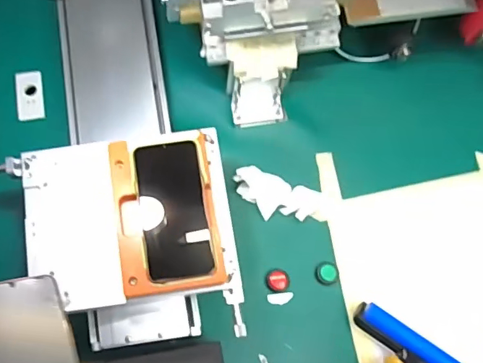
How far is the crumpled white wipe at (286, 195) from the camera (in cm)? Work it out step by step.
Endpoints: (233, 177), (330, 216)
Actual size ≈ 14.8 cm
Size in pixels = √((330 − 233)² + (216 − 177)²) = 105 px
Focal length ≈ 470 px
Distance from the camera = focal length × actual size / size in pixels = 470 × 14.8 / 105 = 66.2 cm
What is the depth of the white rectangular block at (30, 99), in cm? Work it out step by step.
Endpoints: (27, 71), (32, 121)
Actual size ≈ 7.5 cm
Size in pixels = √((32 − 27)² + (121 − 71)²) = 50 px
Distance from the camera = focal length × actual size / size in pixels = 470 × 7.5 / 50 = 70.5 cm
